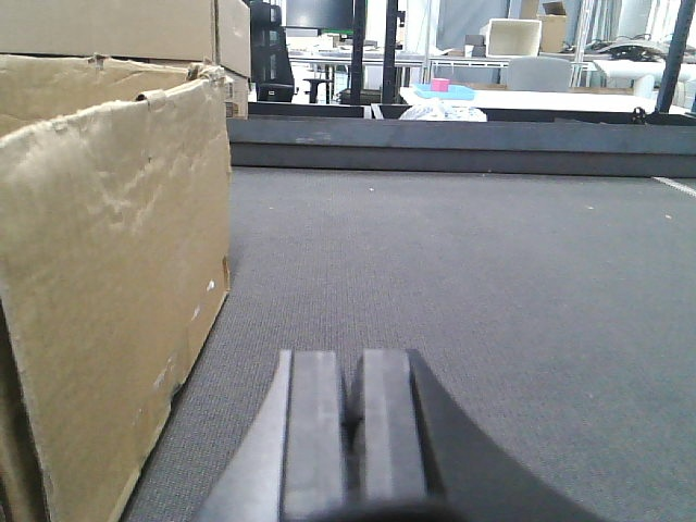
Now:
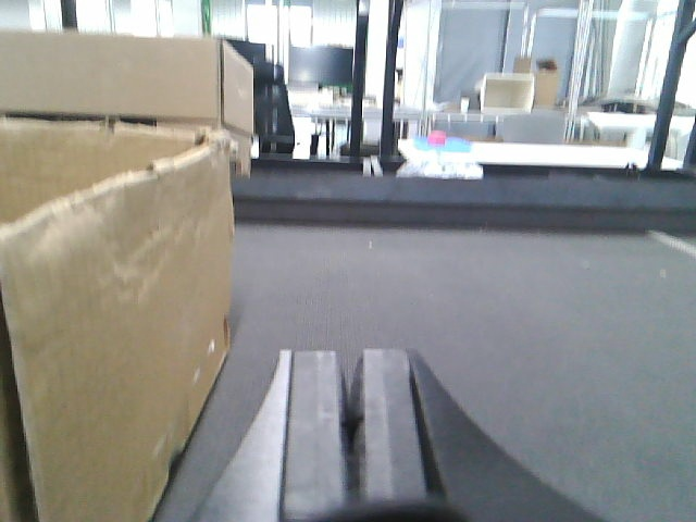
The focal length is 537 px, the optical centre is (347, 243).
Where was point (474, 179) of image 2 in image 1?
[478, 123]
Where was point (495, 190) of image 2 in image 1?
[499, 136]
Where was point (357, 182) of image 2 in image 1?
[357, 125]
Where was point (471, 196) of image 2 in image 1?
[474, 141]
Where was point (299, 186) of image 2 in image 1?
[298, 130]
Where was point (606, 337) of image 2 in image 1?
[608, 278]
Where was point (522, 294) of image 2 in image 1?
[524, 237]
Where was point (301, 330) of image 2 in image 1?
[301, 271]
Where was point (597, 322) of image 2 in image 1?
[600, 263]
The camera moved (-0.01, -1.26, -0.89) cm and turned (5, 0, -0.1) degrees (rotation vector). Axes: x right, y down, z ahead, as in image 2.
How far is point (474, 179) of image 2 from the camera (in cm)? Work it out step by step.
In image 1: (478, 123)
Lens distortion: small
With the camera's turn undone = (478, 123) rotated by (-5, 0, 0.1) degrees = (476, 172)
Parallax in y = 172 - 179 = -7 px, too small to triangulate
Depth by eye ≈ 99.6 cm
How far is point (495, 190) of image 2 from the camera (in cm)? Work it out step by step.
In image 1: (499, 136)
Lens distortion: small
With the camera's turn undone = (499, 136) rotated by (-5, 0, 0.1) degrees = (497, 184)
Parallax in y = 184 - 190 = -6 px, too small to triangulate
Depth by eye ≈ 101.2 cm
